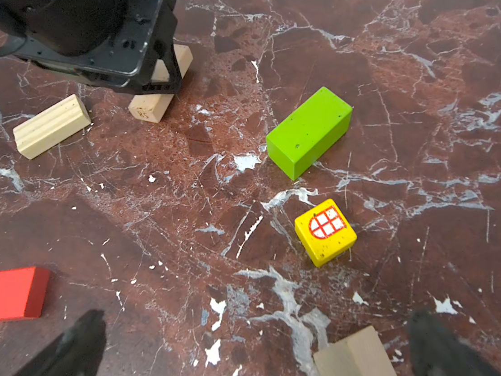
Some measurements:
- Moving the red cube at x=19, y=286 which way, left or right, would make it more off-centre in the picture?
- left
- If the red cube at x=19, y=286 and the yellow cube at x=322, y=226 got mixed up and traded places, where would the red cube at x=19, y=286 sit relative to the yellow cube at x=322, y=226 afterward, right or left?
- right
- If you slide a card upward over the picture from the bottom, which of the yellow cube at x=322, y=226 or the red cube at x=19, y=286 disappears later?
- the yellow cube
